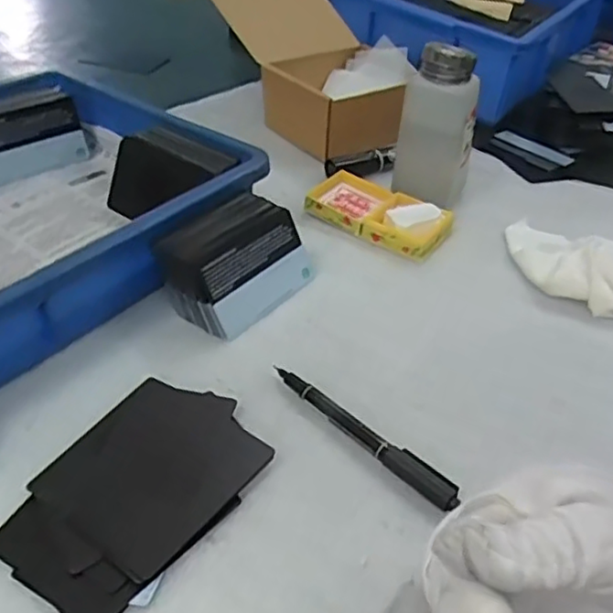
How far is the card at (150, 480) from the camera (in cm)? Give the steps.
Edges: (89, 544), (233, 400)
True size across the line of sight ~ 10.2 cm
Size in pixels = sqrt((233 - 89)**2 + (544 - 400)**2) = 204 px
Focal length ~ 640 px
Distance from the camera = focal length * true size / size in pixels = 640 * 10.2 / 204 = 32.0 cm
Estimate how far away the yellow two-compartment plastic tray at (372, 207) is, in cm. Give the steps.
Edges: (309, 191), (443, 241)
True size across the line of sight ~ 11.4 cm
Size in pixels = sqrt((443 - 309)**2 + (241 - 191)**2) = 143 px
Distance from the camera = focal length * true size / size in pixels = 640 * 11.4 / 143 = 51.0 cm
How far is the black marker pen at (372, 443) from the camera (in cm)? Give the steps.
Edges: (278, 367), (458, 505)
True size across the line of sight ~ 12.5 cm
Size in pixels = sqrt((458 - 278)**2 + (505 - 367)**2) = 227 px
Distance from the camera = focal length * true size / size in pixels = 640 * 12.5 / 227 = 35.2 cm
